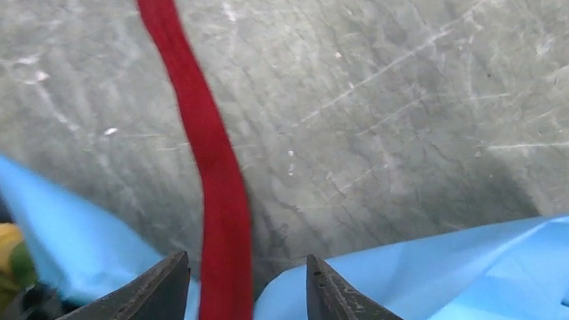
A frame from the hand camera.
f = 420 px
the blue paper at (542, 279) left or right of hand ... right
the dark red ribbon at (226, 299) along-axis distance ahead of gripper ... 21 mm
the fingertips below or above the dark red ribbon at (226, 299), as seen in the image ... above
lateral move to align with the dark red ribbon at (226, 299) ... left by 13 mm
